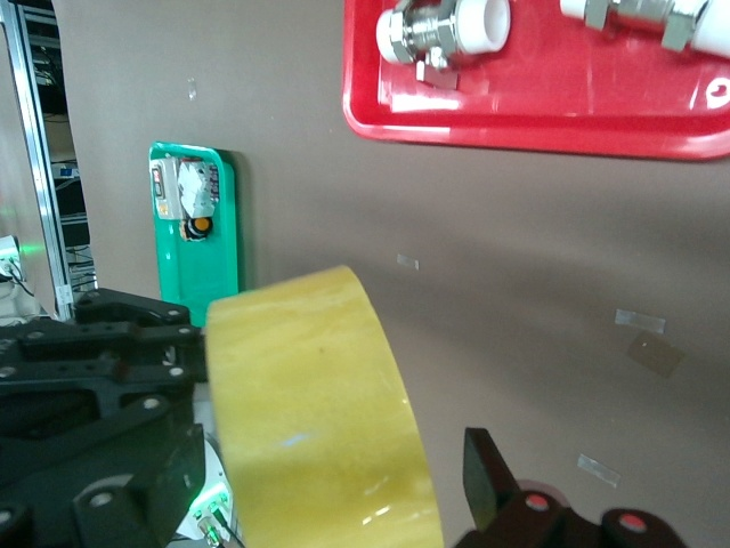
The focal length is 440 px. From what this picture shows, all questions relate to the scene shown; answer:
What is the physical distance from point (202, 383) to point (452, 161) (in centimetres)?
30.0

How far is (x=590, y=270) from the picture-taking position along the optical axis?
1.071ft

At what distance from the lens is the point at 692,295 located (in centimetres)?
28.5

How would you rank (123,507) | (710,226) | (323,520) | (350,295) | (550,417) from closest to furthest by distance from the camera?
(123,507) → (323,520) → (350,295) → (710,226) → (550,417)

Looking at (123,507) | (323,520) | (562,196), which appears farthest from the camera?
(562,196)

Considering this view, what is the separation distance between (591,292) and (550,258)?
3.9 cm

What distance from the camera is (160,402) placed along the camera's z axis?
0.471 feet

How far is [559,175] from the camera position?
1.078 ft

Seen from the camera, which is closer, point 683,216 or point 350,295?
point 350,295

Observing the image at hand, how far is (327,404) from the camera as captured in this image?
0.142 meters

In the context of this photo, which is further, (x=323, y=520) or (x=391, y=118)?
(x=391, y=118)

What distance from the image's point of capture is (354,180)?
1.574 feet

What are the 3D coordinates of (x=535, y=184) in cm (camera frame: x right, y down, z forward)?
(13.1, -7.1, 34.3)

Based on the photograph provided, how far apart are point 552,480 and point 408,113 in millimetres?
352

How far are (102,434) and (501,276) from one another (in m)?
0.320

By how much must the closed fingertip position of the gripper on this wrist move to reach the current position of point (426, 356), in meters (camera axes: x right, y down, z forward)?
(0.071, 0.024, 0.292)

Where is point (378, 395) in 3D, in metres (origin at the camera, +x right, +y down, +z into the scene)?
(0.003, 0.039, 0.144)

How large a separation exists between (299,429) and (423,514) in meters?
0.047

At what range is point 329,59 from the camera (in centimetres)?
47.1

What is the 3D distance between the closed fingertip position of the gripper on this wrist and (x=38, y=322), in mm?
122

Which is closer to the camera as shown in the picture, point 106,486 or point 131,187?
point 106,486

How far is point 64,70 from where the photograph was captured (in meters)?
1.129

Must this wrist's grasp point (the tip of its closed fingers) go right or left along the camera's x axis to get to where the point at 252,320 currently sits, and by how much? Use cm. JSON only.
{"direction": "left", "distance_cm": 3.3}

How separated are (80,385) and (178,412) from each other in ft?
0.104

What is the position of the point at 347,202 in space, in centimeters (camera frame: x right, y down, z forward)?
(-2.3, -8.2, 49.3)

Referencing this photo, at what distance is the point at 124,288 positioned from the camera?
43.88 inches

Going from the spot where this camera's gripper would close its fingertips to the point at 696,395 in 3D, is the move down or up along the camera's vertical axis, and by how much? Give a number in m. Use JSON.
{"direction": "down", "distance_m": 0.021}
